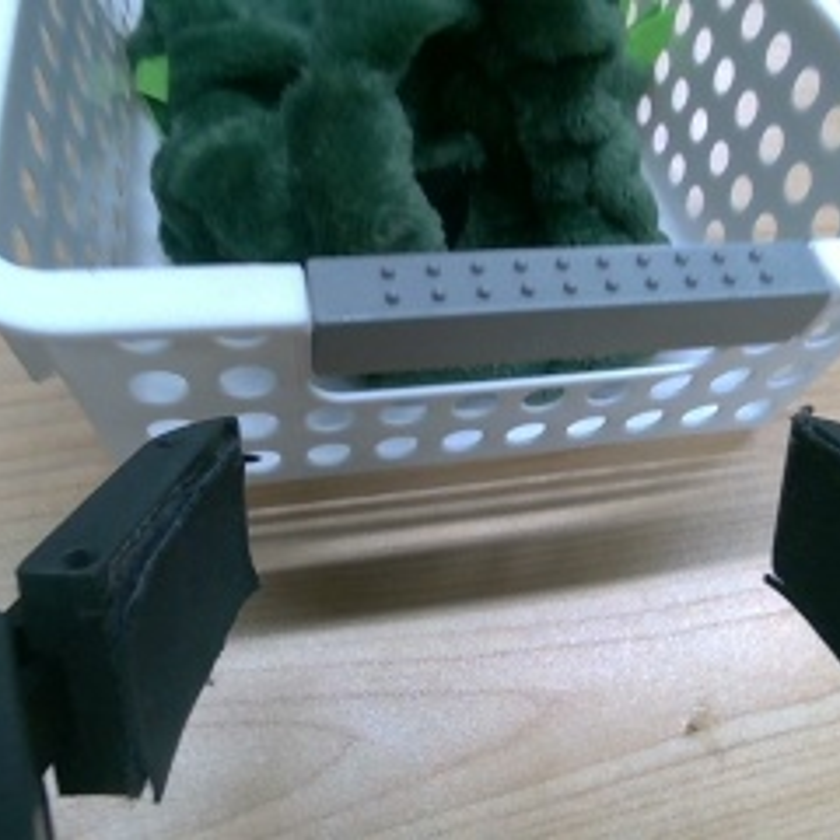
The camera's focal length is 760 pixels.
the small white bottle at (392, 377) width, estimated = not in frame
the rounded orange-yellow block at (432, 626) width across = no rounded orange-yellow block visible
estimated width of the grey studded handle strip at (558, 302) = 0.7 inches
